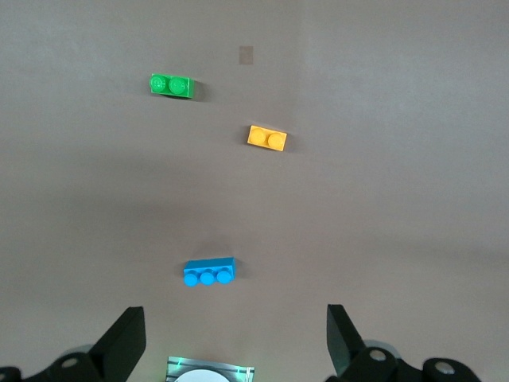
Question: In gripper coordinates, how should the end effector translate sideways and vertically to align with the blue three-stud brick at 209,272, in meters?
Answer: The gripper should go 0.081 m left and 0.123 m down.

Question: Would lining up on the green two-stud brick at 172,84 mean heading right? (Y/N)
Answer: N

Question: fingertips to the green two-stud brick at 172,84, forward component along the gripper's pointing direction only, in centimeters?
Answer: Around 35.0 cm to go.

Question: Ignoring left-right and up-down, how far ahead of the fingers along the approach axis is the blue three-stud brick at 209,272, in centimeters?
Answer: About 41.4 cm.

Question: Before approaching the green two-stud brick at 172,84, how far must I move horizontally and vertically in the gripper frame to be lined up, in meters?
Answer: To line the gripper up with the green two-stud brick at 172,84 in its own frame, it should move 0.127 m left and 0.209 m up.

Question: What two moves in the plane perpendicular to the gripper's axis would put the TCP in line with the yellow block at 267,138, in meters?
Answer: The sideways and vertical offset from the gripper's axis to the yellow block at 267,138 is 0.028 m right and 0.126 m up.

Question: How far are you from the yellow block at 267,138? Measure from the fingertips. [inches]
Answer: Roughly 15.7 in.

